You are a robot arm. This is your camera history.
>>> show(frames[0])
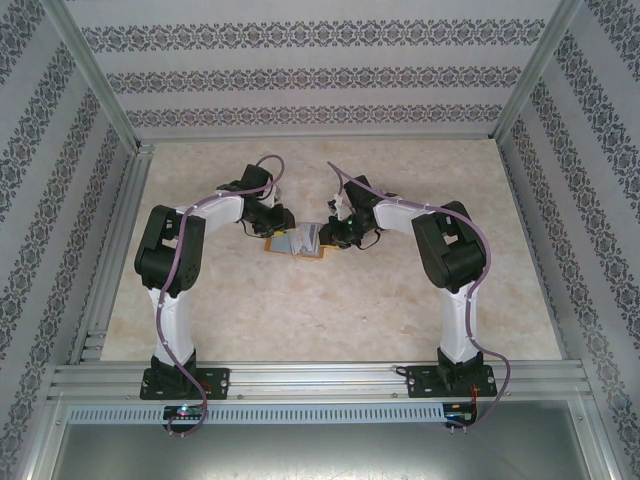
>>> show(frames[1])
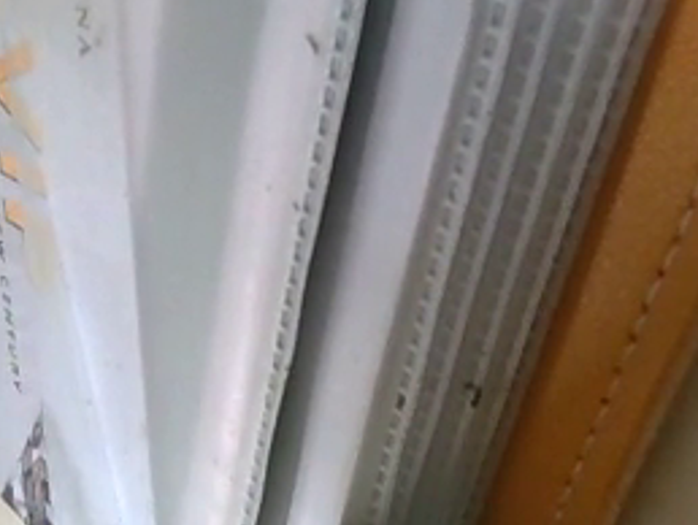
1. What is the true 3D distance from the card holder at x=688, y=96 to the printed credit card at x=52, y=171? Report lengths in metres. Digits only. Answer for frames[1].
0.063
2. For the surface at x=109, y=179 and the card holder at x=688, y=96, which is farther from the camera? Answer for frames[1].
surface at x=109, y=179
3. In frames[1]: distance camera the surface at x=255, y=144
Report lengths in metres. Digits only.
0.078
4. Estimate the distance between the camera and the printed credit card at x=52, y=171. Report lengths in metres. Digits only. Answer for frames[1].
0.104
